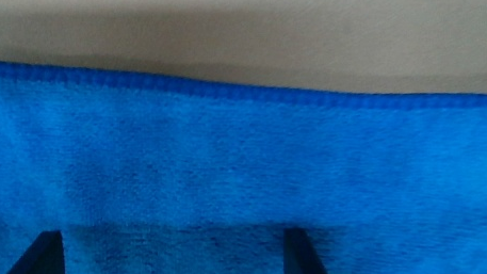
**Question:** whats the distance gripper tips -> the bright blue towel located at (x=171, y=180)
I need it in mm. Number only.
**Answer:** 33

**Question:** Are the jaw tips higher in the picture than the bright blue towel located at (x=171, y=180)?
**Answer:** no

